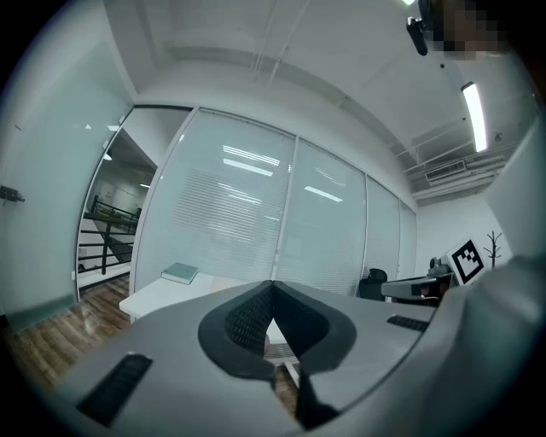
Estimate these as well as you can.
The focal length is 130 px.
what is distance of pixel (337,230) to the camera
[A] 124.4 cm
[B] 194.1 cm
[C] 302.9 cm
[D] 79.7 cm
A
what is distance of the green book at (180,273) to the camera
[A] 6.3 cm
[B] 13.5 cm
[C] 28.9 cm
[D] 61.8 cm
D
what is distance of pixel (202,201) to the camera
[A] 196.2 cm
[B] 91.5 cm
B
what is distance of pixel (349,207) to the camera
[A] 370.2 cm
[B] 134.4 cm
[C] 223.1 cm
B
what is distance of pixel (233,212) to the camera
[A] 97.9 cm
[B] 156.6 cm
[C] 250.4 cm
A
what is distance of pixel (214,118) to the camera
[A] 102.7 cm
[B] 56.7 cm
A
